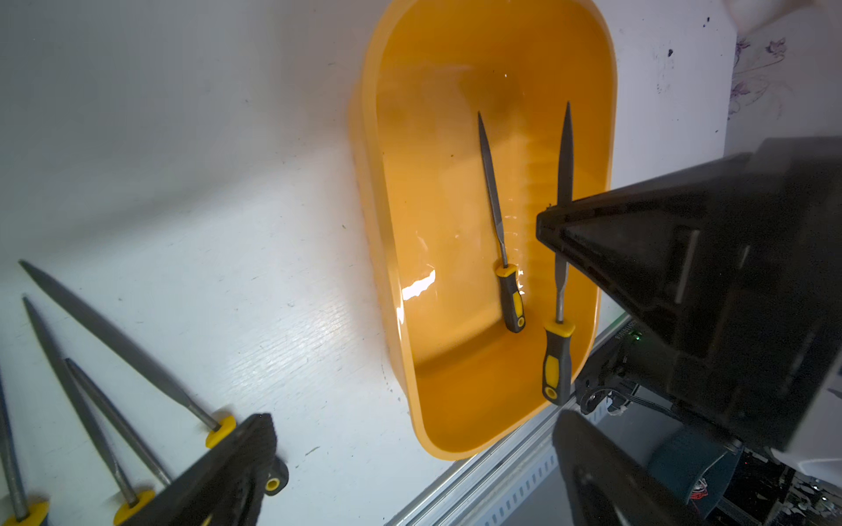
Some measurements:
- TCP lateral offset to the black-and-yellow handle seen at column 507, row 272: 75 millimetres to the right
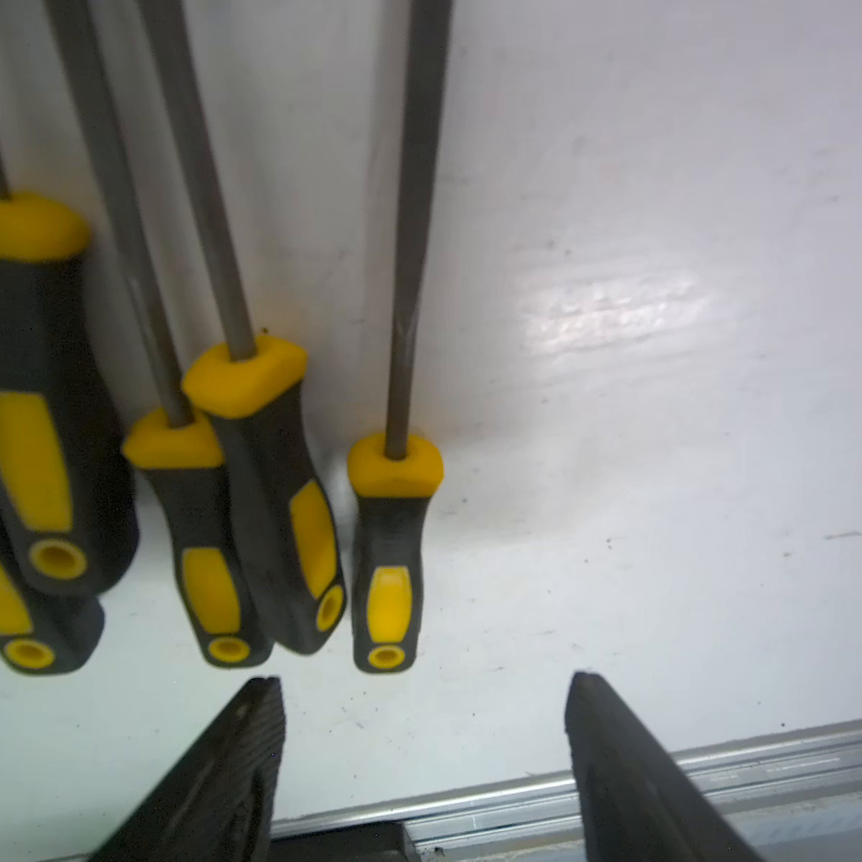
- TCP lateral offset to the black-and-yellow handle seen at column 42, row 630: 72 millimetres to the left
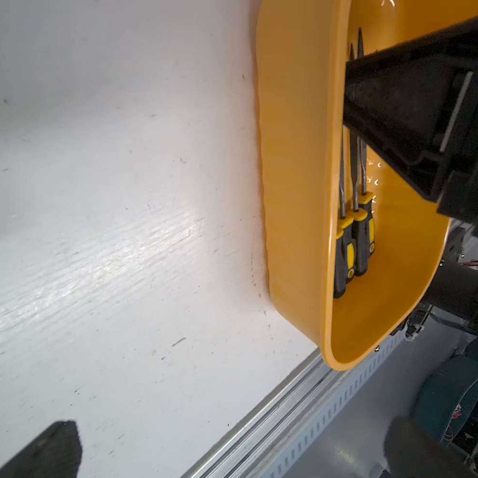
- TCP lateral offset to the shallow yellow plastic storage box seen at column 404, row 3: 122 millimetres to the right
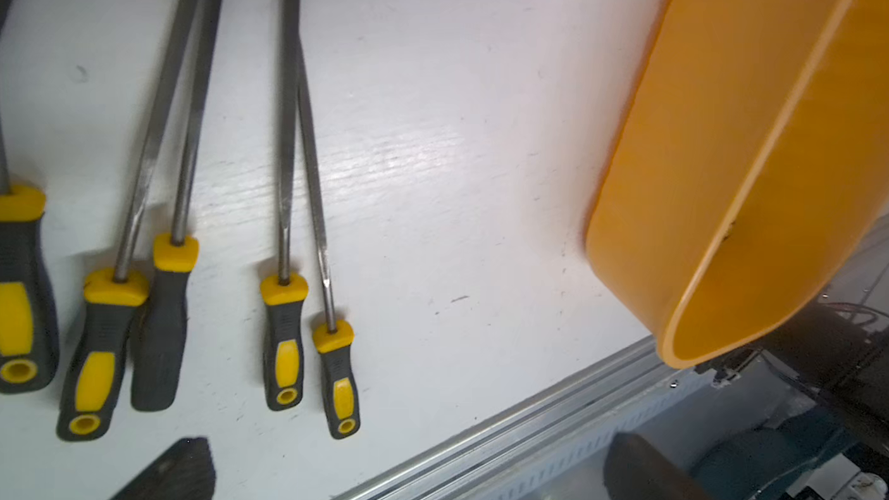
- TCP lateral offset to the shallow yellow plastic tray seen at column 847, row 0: 128 millimetres to the right
